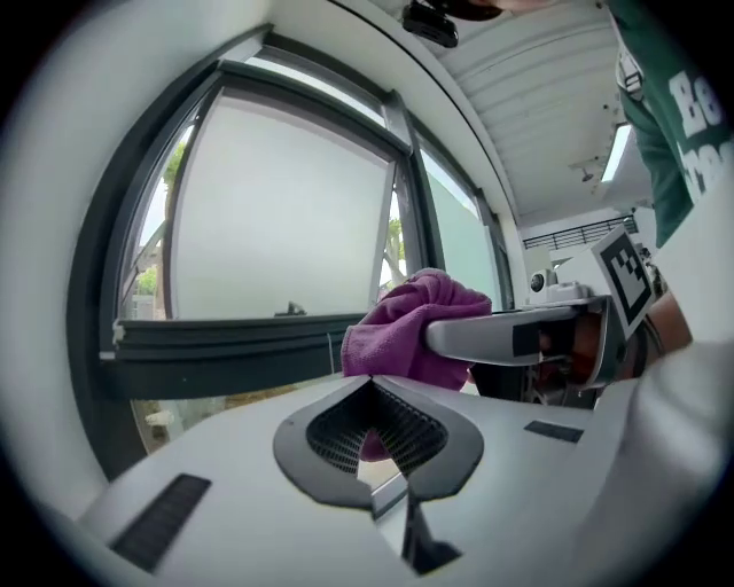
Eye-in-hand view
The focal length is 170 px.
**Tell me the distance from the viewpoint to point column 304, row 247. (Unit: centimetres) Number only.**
56.7

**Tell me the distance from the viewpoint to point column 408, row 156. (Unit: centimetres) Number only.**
67.9

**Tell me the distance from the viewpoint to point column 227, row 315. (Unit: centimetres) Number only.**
42.7

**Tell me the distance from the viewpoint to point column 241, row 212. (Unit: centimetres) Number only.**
42.2

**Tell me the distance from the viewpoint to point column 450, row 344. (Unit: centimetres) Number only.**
11.2

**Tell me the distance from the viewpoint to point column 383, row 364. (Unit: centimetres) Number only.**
11.6

